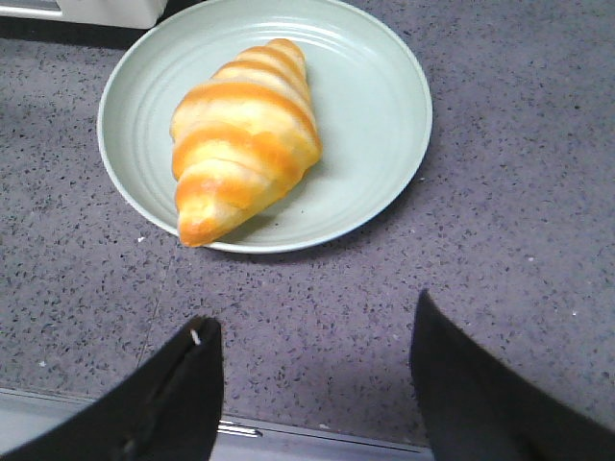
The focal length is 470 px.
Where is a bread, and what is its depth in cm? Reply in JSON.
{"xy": [246, 141], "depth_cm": 23.6}
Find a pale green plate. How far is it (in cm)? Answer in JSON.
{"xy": [368, 84], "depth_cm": 31.9}
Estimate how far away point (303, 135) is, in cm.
24.7
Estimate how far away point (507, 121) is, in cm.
31.1
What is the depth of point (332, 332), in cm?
24.9
